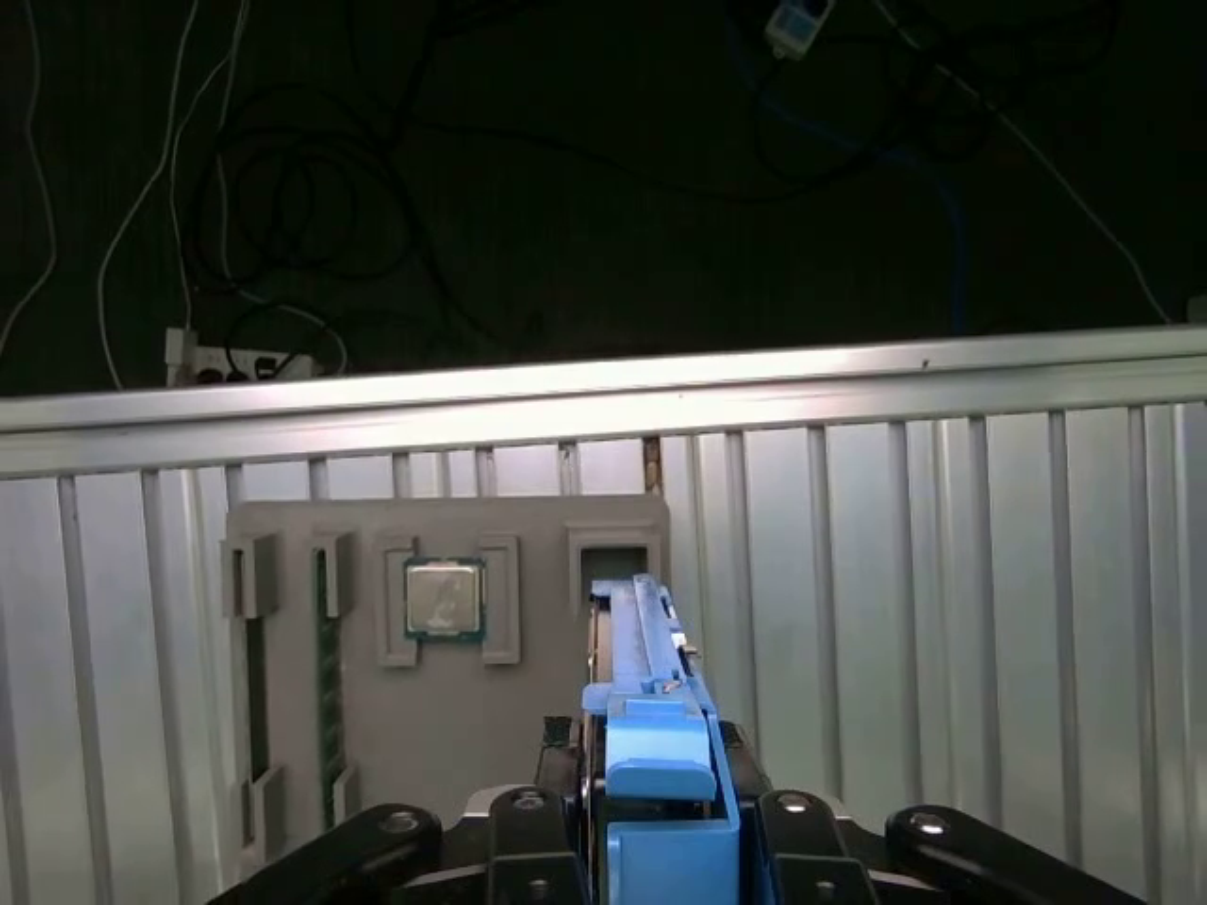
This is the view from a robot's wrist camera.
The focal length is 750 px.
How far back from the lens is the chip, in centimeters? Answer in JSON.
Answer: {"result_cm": 33.7}
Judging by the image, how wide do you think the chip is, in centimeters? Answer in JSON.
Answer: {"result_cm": 3.6}
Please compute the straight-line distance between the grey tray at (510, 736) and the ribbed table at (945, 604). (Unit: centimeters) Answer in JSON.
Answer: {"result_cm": 22.1}
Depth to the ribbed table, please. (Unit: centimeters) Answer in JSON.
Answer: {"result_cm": 36.4}
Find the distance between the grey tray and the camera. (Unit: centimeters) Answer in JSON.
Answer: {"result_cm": 35.2}
